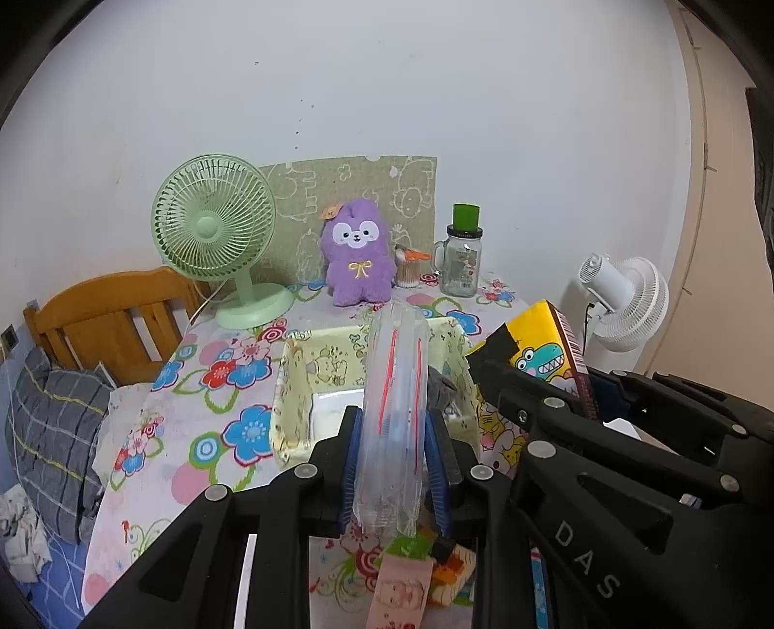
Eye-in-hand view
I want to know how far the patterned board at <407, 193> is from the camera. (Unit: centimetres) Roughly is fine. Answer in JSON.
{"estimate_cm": 60}
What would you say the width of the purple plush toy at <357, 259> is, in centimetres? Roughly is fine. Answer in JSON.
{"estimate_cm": 13}
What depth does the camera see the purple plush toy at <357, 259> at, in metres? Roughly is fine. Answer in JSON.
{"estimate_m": 0.55}
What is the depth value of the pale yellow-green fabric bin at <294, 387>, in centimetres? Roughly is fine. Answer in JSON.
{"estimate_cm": 29}
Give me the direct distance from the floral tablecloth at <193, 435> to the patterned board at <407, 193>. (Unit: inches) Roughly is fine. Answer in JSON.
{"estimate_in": 24}
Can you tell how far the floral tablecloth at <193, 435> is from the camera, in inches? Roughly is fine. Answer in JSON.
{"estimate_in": 12}
